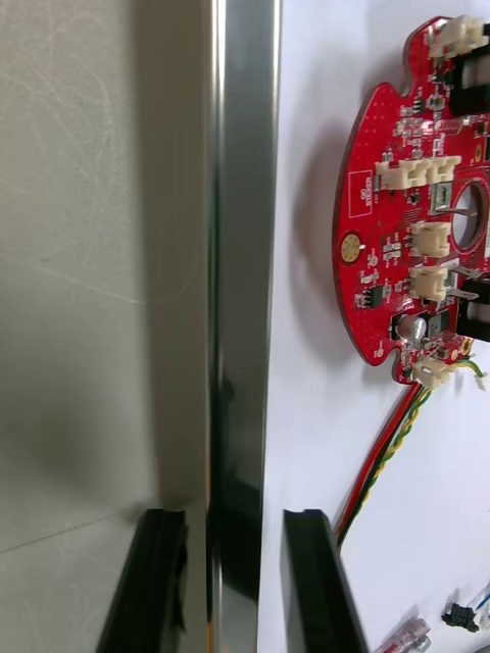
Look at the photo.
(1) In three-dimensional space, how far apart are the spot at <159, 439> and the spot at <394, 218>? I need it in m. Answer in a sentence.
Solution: From the spot at <159, 439> to the spot at <394, 218> it is 0.081 m.
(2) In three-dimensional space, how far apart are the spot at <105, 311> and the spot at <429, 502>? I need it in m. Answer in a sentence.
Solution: From the spot at <105, 311> to the spot at <429, 502> it is 0.153 m.
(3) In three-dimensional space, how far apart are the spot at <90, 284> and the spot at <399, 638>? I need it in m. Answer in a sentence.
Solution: From the spot at <90, 284> to the spot at <399, 638> it is 0.212 m.
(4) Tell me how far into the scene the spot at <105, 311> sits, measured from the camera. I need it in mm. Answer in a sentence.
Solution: The spot at <105, 311> appears at a camera distance of 87 mm.
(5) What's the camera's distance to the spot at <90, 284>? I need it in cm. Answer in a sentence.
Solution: The z-distance from the camera to the spot at <90, 284> is 8.4 cm.
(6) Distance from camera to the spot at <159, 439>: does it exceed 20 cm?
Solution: No.
